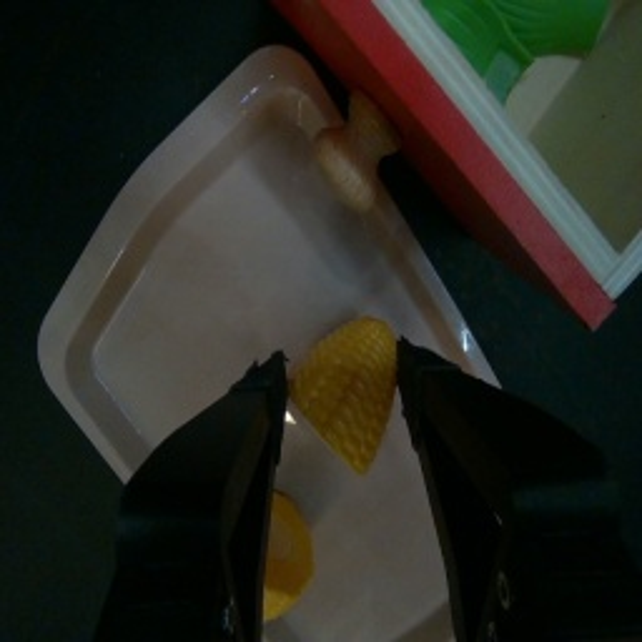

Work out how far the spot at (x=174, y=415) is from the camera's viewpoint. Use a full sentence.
The spot at (x=174, y=415) sits 7.3 inches from the camera.
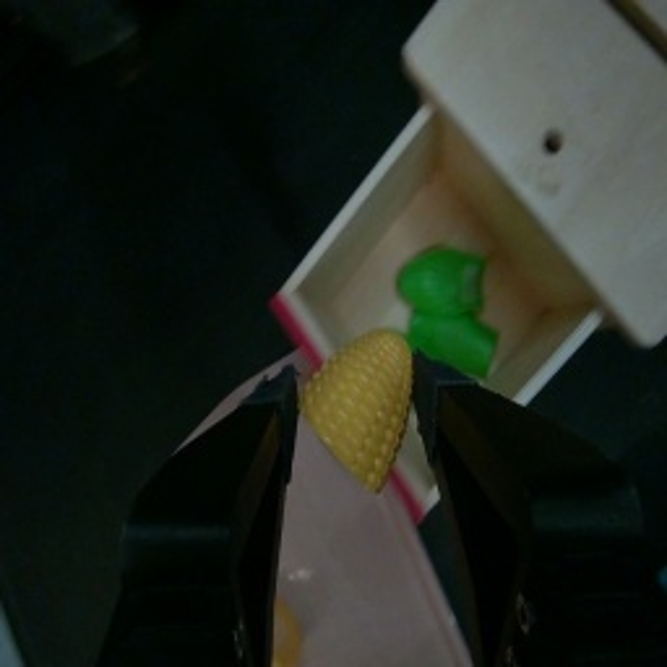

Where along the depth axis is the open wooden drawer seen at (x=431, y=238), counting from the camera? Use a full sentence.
Relative to the camera, the open wooden drawer seen at (x=431, y=238) sits at a depth of 11.1 inches.
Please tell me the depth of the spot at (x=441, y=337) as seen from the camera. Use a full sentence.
Looking through the camera, the spot at (x=441, y=337) is about 10.8 inches away.
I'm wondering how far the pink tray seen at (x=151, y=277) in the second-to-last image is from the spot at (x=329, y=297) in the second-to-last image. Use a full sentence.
Measured in 3D, the distance from the spot at (x=329, y=297) in the second-to-last image to the pink tray seen at (x=151, y=277) in the second-to-last image is 3.1 inches.
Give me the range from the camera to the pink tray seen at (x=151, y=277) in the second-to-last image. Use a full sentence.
Relative to the camera, the pink tray seen at (x=151, y=277) in the second-to-last image sits at a depth of 6.7 inches.
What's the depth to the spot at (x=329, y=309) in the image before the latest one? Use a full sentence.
The camera sees the spot at (x=329, y=309) in the image before the latest one at a depth of 6.7 inches.
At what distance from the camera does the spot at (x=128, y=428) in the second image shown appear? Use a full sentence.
By my estimate, the spot at (x=128, y=428) in the second image shown is 12.8 inches from the camera.
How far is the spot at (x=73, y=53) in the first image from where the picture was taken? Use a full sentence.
The estimated depth of the spot at (x=73, y=53) in the first image from the camera is 6.1 inches.
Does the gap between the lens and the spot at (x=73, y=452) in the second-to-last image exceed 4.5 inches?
Yes.
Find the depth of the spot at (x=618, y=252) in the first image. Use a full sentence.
The camera is separated from the spot at (x=618, y=252) in the first image by 3.2 inches.
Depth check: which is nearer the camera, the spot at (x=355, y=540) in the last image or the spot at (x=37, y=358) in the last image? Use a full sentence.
Between the spot at (x=355, y=540) in the last image and the spot at (x=37, y=358) in the last image, the one closer to the camera is the spot at (x=355, y=540) in the last image.
